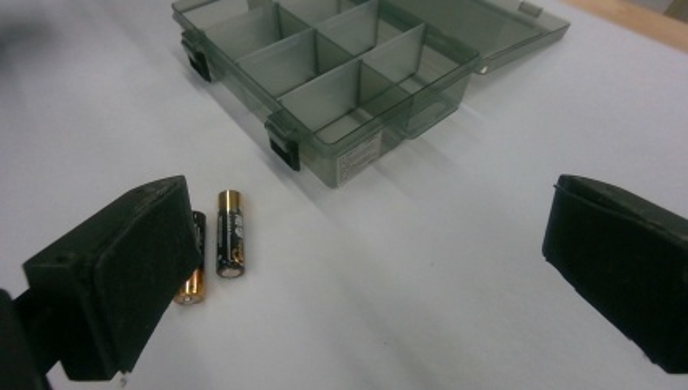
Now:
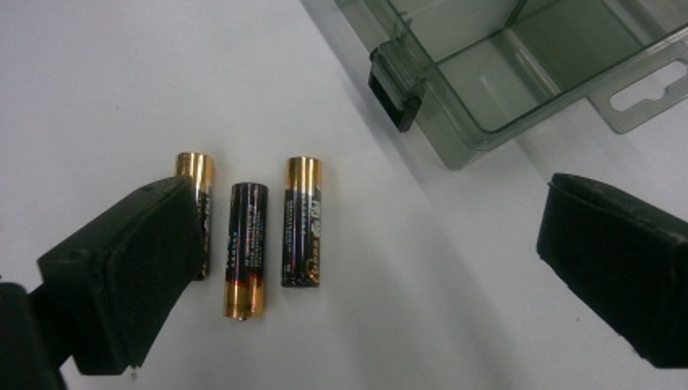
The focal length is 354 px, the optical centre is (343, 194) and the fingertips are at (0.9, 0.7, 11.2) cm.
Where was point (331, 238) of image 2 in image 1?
[252, 241]
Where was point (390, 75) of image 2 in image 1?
[276, 132]
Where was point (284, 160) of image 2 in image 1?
[215, 195]
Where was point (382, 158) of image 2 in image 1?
[285, 190]
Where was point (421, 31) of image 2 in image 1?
[293, 108]
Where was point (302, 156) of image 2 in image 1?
[227, 190]
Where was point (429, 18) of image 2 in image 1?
[295, 99]
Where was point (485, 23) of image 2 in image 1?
[340, 104]
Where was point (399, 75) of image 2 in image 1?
[281, 130]
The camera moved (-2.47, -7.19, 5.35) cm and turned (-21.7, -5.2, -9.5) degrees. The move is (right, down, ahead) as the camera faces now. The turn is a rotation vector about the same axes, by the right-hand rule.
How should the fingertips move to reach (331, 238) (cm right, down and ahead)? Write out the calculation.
Match in image 1: (252, 241)
Lens distortion: small
Without the rotation = (252, 241) rotated by (21.7, 5.2, 9.5) degrees = (288, 92)
Parallax in y = 92 - 238 = -146 px
Pixels from centre = 92 - 194 = -102 px
Depth = (focal length · move down - pixels from centre · move ahead) / parallax = (354 · (-7.19) - (-102) · 5.35) / (-146) = (-2545.26 - (-545.7)) / (-146) = -1999.56 / (-146) = 13.7 cm
Right of the camera = (x - centre x) · depth / focal length = (331 - 343) · 13.7 / 354 = -0.5 cm
Down from the camera = (y - centre y) · depth / focal length = (238 - 194) · 13.7 / 354 = 1.7 cm
Offset = (right, down, depth) - fingertips = (-0.5, 1.7, 13.7) - (0.9, 0.7, 11.2) = (-1.4, 1.0, 2.5) cm
Would the fingertips close on that exact spot? no
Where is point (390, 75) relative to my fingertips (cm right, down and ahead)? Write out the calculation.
Match in image 1: (276, 132)
Lens distortion: small
Without the rotation = (276, 132) rotated by (21.7, 5.2, 9.5) degrees = (326, -31)
Parallax in y = -31 - 75 = -106 px
Pixels from centre = -31 - 194 = -225 px
Depth = (focal length · move down - pixels from centre · move ahead) / parallax = (354 · (-7.19) - (-225) · 5.35) / (-106) = (-2545.26 - (-1203.75)) / (-106) = -1341.51 / (-106) = 12.7 cm
Right of the camera = (x - centre x) · depth / focal length = (390 - 343) · 12.7 / 354 = 1.7 cm
Down from the camera = (y - centre y) · depth / focal length = (75 - 194) · 12.7 / 354 = -4.3 cm
Offset = (right, down, depth) - fingertips = (1.7, -4.3, 12.7) - (0.9, 0.7, 11.2) = (0.8, -5.0, 1.5) cm
Would the fingertips close on that exact spot? no
